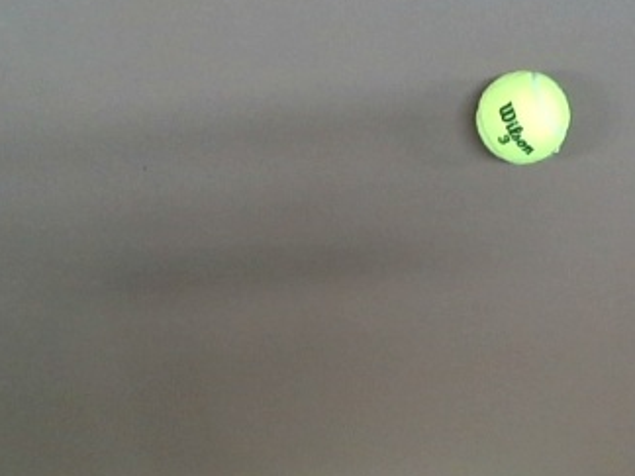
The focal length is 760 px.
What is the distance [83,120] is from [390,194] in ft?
0.840

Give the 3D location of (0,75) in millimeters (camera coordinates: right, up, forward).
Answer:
(-249, 130, 643)

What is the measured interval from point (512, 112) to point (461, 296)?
0.180m

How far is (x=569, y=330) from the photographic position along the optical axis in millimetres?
630

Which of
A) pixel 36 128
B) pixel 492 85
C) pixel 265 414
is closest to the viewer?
pixel 492 85

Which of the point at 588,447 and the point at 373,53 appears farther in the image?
the point at 588,447

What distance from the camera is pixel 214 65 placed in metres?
0.610

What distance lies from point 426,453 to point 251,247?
0.816 feet

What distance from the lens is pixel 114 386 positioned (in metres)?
0.724

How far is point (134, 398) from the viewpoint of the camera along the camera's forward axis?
2.376ft

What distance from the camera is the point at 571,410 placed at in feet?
2.148

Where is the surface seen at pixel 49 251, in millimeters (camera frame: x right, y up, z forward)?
(-227, -12, 689)

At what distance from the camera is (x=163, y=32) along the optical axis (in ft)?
1.998

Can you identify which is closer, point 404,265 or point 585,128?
point 585,128

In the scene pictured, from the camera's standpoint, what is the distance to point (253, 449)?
723 mm

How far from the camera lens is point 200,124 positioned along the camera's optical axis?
0.628m

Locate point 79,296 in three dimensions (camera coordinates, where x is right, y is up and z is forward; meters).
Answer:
(-0.206, -0.052, 0.698)

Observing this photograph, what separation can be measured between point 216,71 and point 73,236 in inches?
7.64

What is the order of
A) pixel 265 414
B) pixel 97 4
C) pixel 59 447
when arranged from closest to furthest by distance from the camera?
pixel 97 4 → pixel 265 414 → pixel 59 447

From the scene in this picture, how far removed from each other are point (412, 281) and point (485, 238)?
0.072 meters

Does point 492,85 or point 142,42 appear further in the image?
point 142,42

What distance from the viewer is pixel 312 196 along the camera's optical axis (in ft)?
2.071

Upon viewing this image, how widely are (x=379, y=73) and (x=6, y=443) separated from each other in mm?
502
